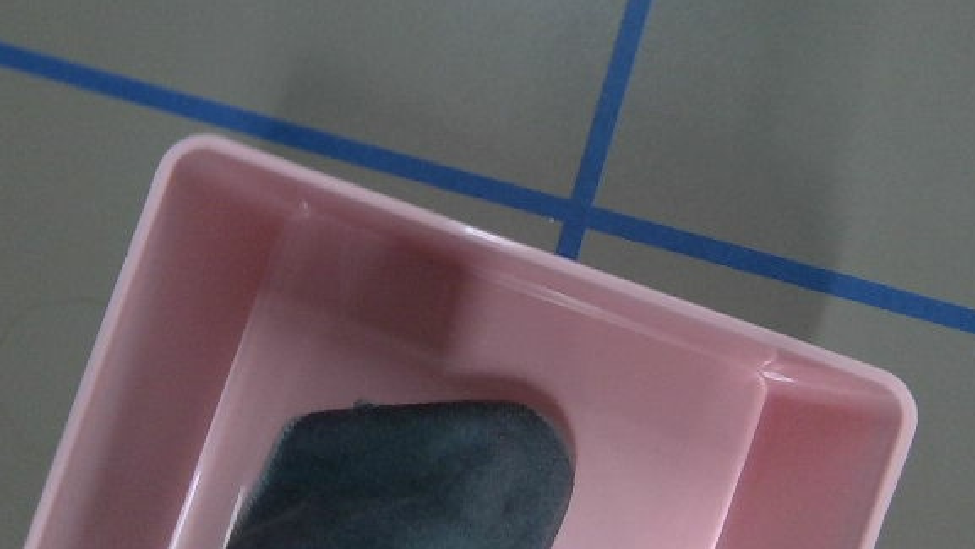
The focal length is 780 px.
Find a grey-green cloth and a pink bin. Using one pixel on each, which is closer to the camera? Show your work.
Grey-green cloth: pixel (392, 534), depth: about 28.7 cm
Pink bin: pixel (281, 293), depth: about 34.1 cm
Compare the depths: 28.7 < 34.1
Closer: grey-green cloth
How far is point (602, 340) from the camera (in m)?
0.339
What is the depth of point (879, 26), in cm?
34.3
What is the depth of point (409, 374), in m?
0.340
